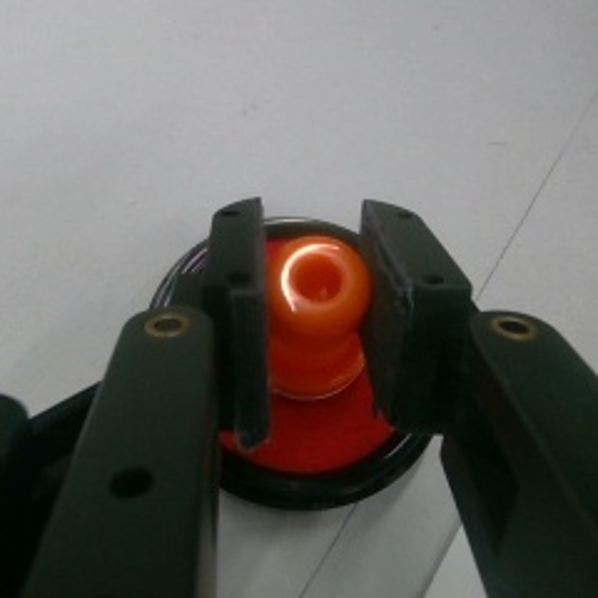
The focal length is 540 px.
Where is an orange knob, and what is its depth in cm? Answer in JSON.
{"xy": [315, 270], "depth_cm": 9.9}
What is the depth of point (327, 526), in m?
0.11
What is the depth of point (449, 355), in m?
0.08
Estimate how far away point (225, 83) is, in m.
0.17
